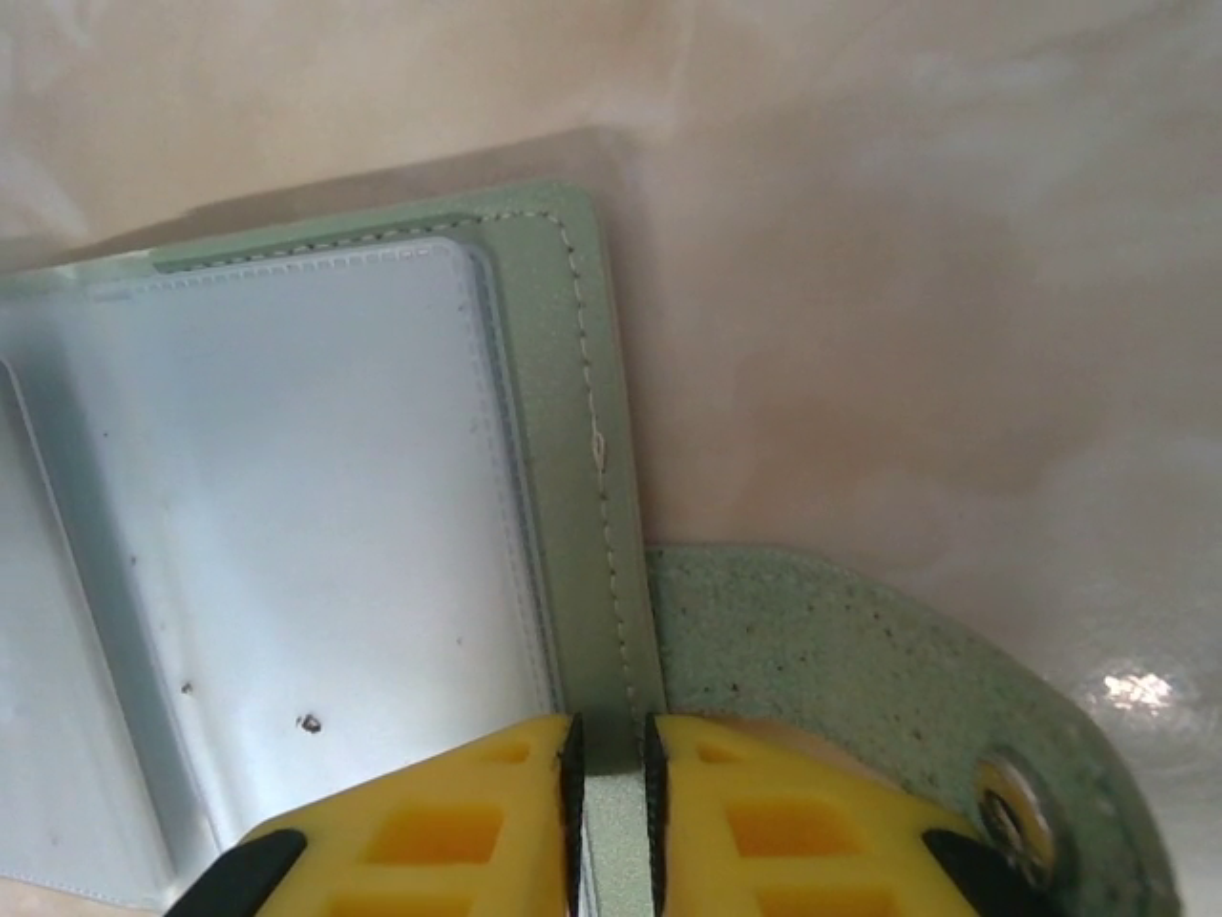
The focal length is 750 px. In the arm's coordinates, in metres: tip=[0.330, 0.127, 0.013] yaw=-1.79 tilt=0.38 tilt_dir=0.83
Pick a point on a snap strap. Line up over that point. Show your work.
Snap strap: pixel (841, 667)
Going straight down, the gripper lands at: (616, 750)
Gap right in the picture ≈ 0.025 m
Gap up in the picture ≈ 0.015 m
Picture right, in the arm's axes = (cos(yaw), sin(yaw)) = (cos(-1.79), sin(-1.79)) = (-0.217, -0.976)
Picture up, in the arm's axes = (-sin(yaw), cos(yaw)) = (0.976, -0.217)
Move = gap right × picture right + gap up × picture up = 0.025 × (-0.217, -0.976) + 0.015 × (0.976, -0.217) = (0.009, -0.028) m
New position = tip + move = (0.330, 0.127) + (0.009, -0.028) = (0.339, 0.099) m
Length of the move = √(0.009² + (-0.028)²) = 0.029 m
Lined up to begin with (within 0.02 m)? 0.029 ≥ 0.02, so no
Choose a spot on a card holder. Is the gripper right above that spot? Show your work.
Card holder: pixel (598, 476)
Going straight down, the gripper lands at: (616, 750)
Gap right in the picture ≈ -0.002 m
Gap up in the picture ≈ 0.035 m
Picture right, in the arm's axes = (cos(yaw), sin(yaw)) = (cos(-1.79), sin(-1.79)) = (-0.217, -0.976)
Picture up, in the arm's axes = (-sin(yaw), cos(yaw)) = (0.976, -0.217)
Move = gap right × picture right + gap up × picture up = -0.002 × (-0.217, -0.976) + 0.035 × (0.976, -0.217) = (0.035, -0.006) m
New position = tip + move = (0.330, 0.127) + (0.035, -0.006) = (0.365, 0.121) m
Length of the move = √(0.035² + (-0.006)²) = 0.036 m
Lined up (within 0.02 m)? 0.036 ≥ 0.02, so no
